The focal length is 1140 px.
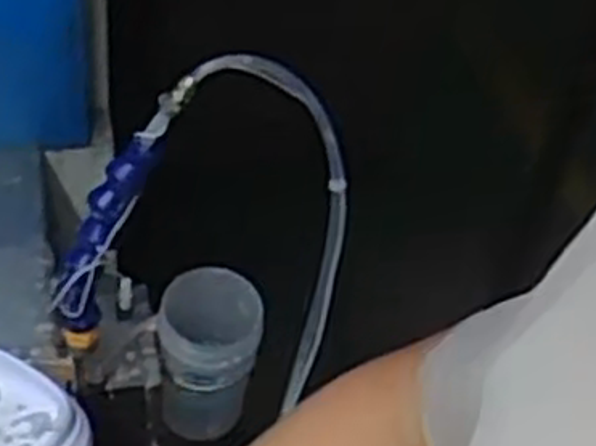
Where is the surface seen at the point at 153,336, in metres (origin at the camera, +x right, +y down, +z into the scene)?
(-0.107, 0.084, 0.842)

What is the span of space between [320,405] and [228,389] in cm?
33.8

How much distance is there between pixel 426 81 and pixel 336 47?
177mm

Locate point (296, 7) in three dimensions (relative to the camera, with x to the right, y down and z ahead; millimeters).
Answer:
(-1, -186, 981)

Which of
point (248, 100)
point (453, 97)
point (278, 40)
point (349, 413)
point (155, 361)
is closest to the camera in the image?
point (349, 413)

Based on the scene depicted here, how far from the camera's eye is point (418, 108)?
48.63 inches

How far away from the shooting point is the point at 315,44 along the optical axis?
104.7 cm

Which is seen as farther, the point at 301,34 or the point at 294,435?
the point at 301,34

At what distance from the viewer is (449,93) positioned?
1.25m

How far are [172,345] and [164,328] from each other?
15 millimetres

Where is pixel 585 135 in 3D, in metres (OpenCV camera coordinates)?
(0.362, -0.111, 1.454)

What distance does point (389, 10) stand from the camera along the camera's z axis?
106.6 cm

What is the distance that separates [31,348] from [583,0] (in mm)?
773

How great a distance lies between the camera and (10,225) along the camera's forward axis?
0.85 metres

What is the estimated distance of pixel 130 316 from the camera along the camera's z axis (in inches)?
34.26

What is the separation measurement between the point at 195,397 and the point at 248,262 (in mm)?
118

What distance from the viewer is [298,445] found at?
510 mm

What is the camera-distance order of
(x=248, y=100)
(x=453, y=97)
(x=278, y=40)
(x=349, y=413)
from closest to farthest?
1. (x=349, y=413)
2. (x=248, y=100)
3. (x=278, y=40)
4. (x=453, y=97)

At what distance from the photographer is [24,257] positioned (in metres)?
0.82

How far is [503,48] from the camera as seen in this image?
1246 mm

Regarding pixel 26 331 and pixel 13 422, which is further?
pixel 26 331

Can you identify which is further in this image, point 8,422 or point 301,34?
point 301,34

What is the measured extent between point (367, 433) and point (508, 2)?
2.530ft
